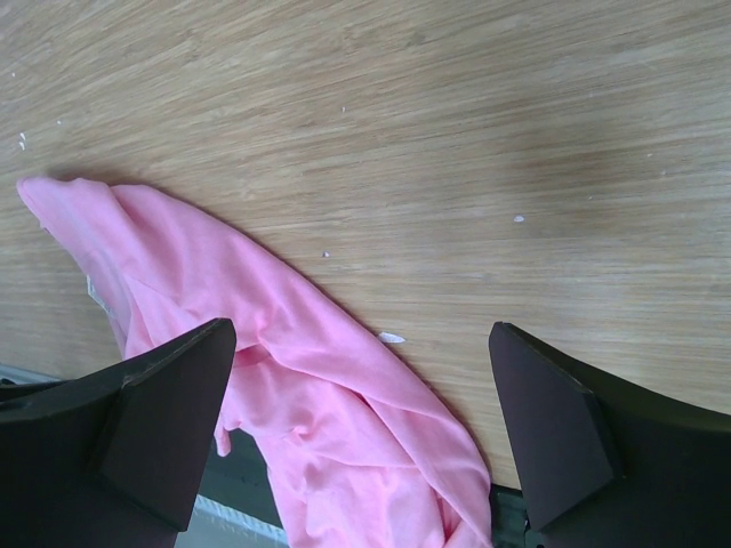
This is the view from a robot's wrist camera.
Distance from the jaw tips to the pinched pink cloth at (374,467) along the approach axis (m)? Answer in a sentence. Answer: The along-axis distance from the fingertips to the pinched pink cloth works out to 0.008 m.
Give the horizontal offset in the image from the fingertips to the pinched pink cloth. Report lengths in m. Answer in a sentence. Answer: To line the gripper up with the pinched pink cloth, it needs to move 0.007 m right.
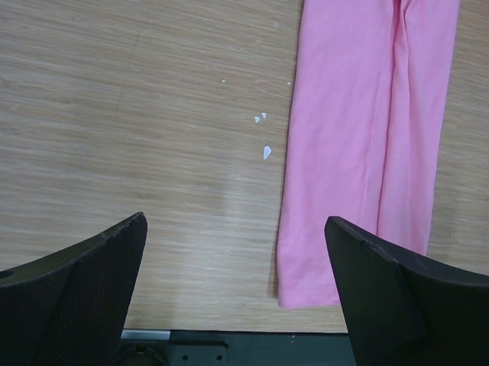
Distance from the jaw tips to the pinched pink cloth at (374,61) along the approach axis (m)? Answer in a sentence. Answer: The along-axis distance from the fingertips to the pinched pink cloth works out to 0.292 m.
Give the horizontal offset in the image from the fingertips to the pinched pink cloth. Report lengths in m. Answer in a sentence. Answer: To line the gripper up with the pinched pink cloth, it needs to move 0.176 m right.
